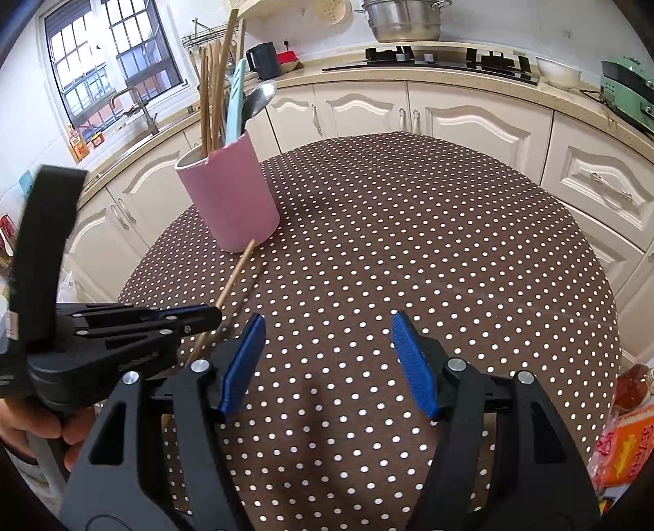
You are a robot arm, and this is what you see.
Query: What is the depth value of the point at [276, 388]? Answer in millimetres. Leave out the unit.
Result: 149
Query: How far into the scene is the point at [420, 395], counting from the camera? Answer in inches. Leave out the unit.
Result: 2.8
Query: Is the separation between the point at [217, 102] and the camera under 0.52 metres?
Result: Yes
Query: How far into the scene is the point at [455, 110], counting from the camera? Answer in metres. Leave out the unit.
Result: 0.514
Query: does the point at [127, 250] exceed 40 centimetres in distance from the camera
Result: Yes
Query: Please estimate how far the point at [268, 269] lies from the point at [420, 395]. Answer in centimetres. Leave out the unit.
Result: 18.2
